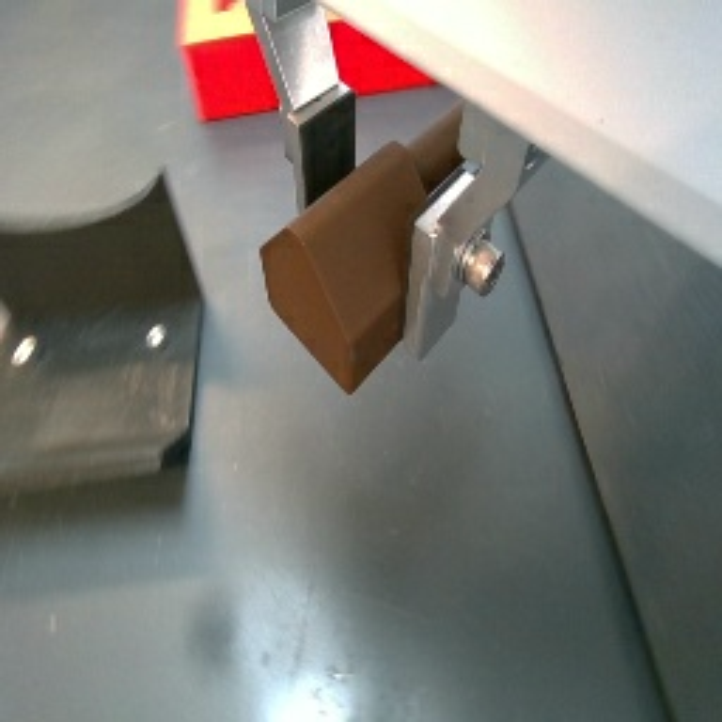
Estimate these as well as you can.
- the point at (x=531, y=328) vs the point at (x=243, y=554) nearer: point at (x=243, y=554)
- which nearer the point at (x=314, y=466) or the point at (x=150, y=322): point at (x=314, y=466)
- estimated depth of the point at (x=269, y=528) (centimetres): 22
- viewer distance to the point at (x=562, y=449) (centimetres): 23
